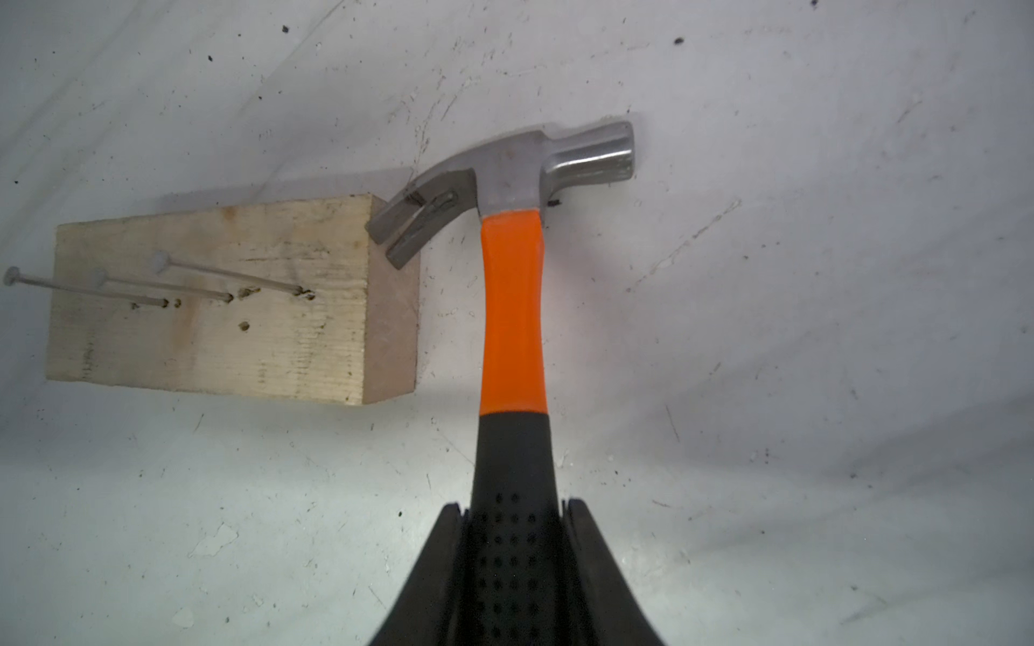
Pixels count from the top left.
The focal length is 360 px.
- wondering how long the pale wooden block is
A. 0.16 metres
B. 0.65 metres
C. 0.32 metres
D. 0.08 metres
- A
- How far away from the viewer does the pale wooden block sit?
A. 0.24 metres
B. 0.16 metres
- B
